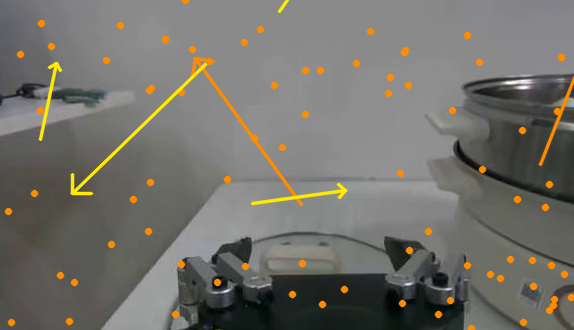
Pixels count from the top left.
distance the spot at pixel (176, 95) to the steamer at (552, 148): 0.627 meters
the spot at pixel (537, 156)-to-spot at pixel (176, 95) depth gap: 0.425 meters
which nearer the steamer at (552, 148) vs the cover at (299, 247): the steamer
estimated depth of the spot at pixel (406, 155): 0.661 meters
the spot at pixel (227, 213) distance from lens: 0.590 meters
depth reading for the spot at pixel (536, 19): 0.548 meters
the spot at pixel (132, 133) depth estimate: 0.722 meters
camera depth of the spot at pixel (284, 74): 0.643 meters
